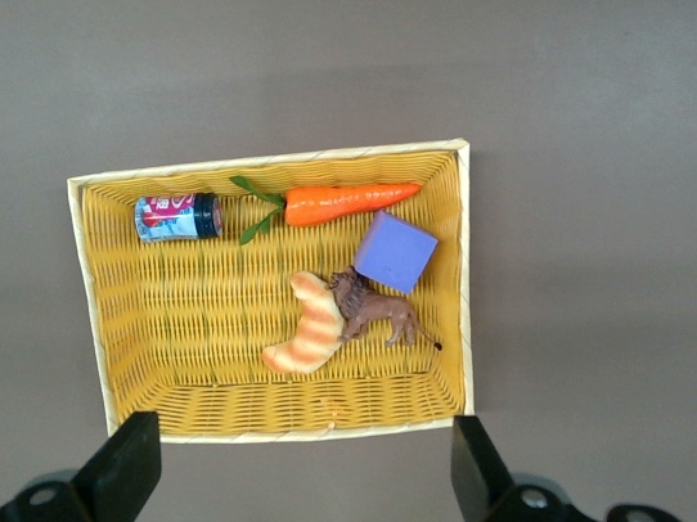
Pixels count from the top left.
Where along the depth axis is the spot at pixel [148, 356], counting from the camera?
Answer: 0.573 m.
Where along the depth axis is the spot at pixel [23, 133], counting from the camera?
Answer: 0.534 m.
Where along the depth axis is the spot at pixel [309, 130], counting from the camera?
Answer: 0.528 m.
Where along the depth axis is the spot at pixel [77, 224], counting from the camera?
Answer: 0.482 m.
